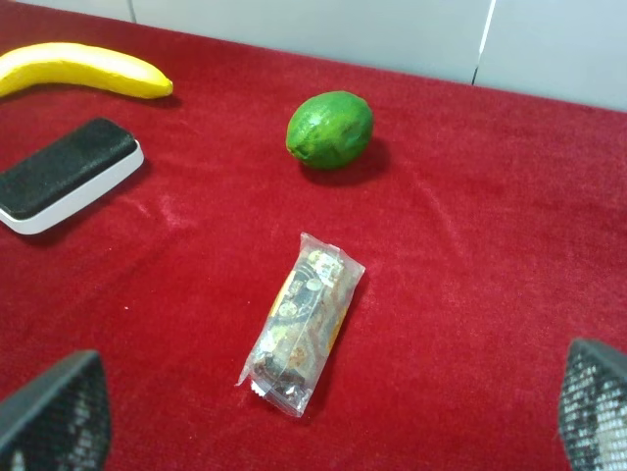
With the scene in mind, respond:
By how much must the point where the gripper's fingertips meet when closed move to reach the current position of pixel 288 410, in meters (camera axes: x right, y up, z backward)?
(-0.020, -0.083, -0.269)

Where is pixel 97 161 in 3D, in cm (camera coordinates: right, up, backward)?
(-18.5, 6.3, -50.9)

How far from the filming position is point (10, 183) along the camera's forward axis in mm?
487

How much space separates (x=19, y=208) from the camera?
470 mm

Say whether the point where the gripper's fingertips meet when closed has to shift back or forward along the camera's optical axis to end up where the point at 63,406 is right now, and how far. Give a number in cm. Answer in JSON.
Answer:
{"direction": "back", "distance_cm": 2.9}

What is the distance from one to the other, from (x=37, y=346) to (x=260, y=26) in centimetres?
43.1

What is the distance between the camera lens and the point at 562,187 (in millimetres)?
544

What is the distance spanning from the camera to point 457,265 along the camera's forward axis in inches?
18.98

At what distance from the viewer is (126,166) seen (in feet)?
1.749

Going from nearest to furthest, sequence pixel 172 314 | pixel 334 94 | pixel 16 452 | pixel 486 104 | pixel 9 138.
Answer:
pixel 16 452 → pixel 172 314 → pixel 334 94 → pixel 9 138 → pixel 486 104

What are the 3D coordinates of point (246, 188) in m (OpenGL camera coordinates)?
(-0.062, 0.042, -0.533)

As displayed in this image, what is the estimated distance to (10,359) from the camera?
16.41 inches

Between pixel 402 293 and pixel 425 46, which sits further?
pixel 425 46

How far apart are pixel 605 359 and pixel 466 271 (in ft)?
1.194

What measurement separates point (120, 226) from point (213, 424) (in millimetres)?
196

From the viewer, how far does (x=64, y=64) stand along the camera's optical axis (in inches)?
23.92

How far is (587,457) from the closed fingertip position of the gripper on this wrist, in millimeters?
56

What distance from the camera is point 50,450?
0.087 meters

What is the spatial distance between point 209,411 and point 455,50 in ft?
1.502

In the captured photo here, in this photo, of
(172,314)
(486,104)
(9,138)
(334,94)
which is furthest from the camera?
(486,104)

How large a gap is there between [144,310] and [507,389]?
265mm

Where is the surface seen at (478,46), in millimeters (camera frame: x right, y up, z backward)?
(172, 200, -635)

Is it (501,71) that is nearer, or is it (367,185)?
(367,185)

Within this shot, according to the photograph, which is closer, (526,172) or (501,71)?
(526,172)

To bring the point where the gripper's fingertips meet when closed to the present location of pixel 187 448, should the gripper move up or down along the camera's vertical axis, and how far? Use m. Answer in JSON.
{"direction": "down", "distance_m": 0.104}

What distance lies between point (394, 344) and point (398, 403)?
4.5cm

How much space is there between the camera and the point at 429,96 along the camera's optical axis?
0.631 meters
